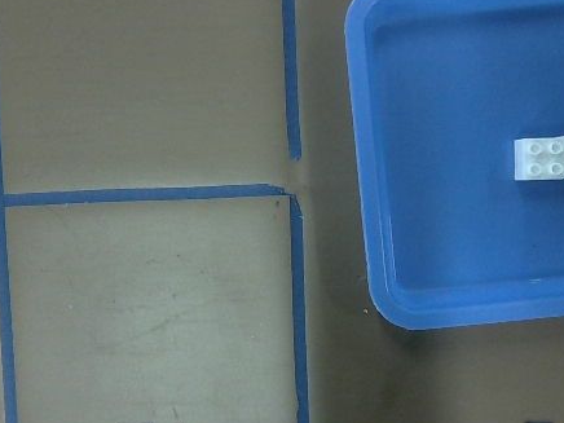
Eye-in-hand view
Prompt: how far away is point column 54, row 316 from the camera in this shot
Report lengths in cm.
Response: Approximately 49.7 cm.

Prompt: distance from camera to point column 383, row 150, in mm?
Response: Approximately 481 mm.

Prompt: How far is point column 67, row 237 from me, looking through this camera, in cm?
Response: Approximately 49.4 cm.

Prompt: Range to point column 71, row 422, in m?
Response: Approximately 0.502 m.

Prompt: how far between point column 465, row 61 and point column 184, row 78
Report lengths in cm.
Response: Approximately 22.5 cm.

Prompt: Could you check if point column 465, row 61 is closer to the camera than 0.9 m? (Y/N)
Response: Y.

